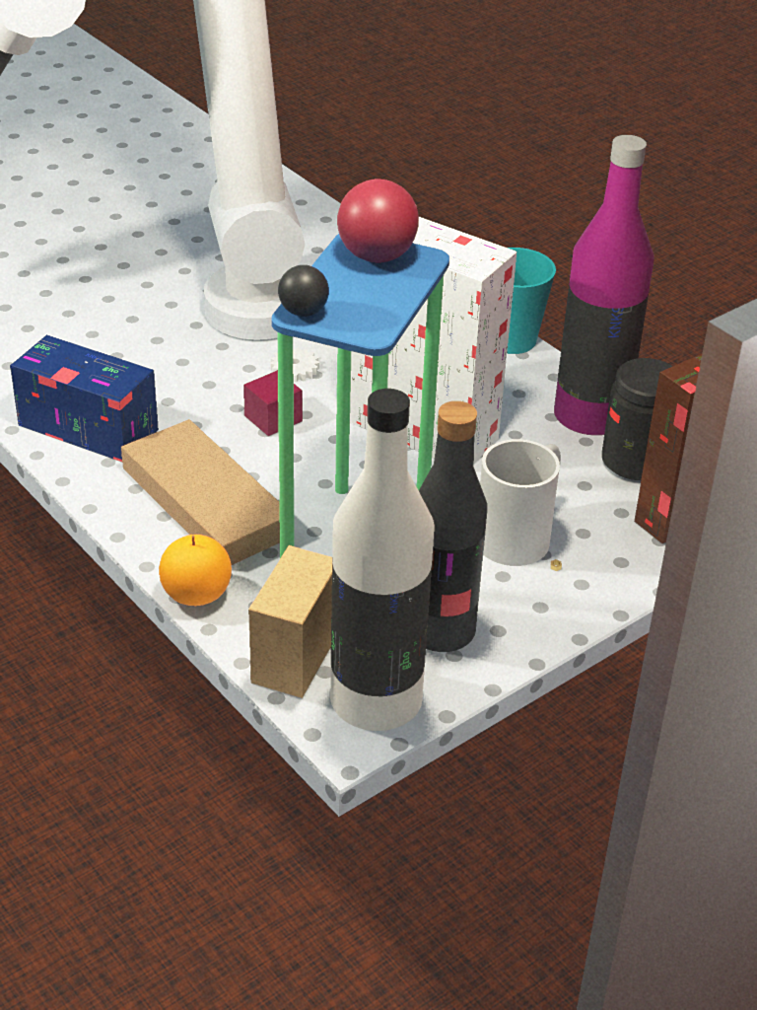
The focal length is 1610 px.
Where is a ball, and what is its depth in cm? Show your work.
Position in the image: (303, 290)
Endpoints: (303, 264), (303, 316)
Apparent size = 316 - 264 = 52 px
Actual size ≈ 3.9 cm
Distance = focal length · actual size / apparent size = 1610 · 3.9 / 52 = 120.8 cm
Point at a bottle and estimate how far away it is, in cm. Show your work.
Position in the image: (380, 579)
Endpoints: (332, 557), (430, 561)
Apparent size = √((430 - 332)² + (561 - 557)²) = 98 px
Actual size ≈ 7.4 cm
Distance = focal length · actual size / apparent size = 1610 · 7.4 / 98 = 121.6 cm
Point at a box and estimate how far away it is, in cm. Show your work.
Position in the image: (84, 396)
Endpoints: (11, 373), (157, 422)
Apparent size = √((157 - 11)² + (422 - 373)²) = 154 px
Actual size ≈ 14.6 cm
Distance = focal length · actual size / apparent size = 1610 · 14.6 / 154 = 152.6 cm
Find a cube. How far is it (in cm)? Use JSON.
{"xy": [266, 402], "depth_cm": 156.6}
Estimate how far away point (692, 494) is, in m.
0.76
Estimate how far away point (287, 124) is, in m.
3.96
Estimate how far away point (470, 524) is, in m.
1.28
